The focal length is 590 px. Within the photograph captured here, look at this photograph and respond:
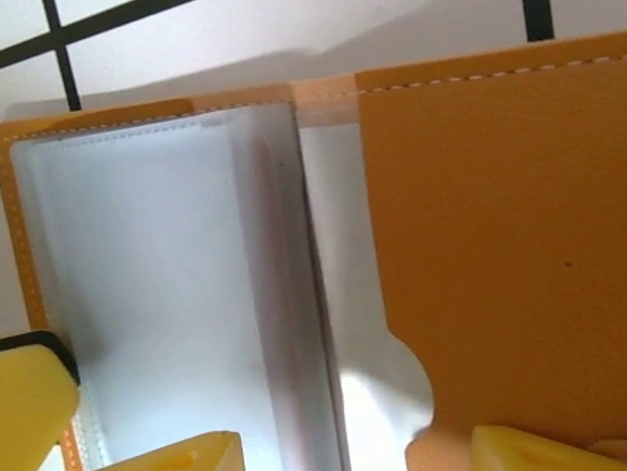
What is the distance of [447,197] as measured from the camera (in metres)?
0.081

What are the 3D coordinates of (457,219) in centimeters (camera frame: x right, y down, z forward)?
(2.0, -0.2, 8.1)

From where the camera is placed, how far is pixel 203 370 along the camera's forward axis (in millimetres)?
118

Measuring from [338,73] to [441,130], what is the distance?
29mm

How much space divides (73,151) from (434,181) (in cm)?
7.6

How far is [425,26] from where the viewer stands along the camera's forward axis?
94 mm

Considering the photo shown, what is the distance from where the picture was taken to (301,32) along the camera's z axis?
0.341 feet

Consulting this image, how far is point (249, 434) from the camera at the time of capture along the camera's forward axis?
0.116m

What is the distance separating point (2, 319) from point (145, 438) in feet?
0.210

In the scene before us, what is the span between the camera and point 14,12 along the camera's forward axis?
0.136 metres

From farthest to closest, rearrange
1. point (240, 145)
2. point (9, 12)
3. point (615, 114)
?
point (9, 12) > point (240, 145) > point (615, 114)

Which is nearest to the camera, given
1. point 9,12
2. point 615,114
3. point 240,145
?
point 615,114

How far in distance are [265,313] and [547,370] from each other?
0.163 ft

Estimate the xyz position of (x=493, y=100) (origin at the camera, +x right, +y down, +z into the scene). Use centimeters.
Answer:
(2.4, -1.8, 7.6)

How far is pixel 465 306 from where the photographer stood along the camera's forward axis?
83mm

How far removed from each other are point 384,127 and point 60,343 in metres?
0.095

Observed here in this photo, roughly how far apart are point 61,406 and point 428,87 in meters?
0.092

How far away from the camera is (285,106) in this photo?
10.2 centimetres

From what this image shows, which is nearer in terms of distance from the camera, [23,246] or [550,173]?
[550,173]

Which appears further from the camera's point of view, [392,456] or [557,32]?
[392,456]

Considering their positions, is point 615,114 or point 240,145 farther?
point 240,145

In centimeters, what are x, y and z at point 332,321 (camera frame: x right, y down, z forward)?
(0.4, 1.6, 10.9)

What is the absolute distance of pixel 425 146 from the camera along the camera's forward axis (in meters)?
0.082
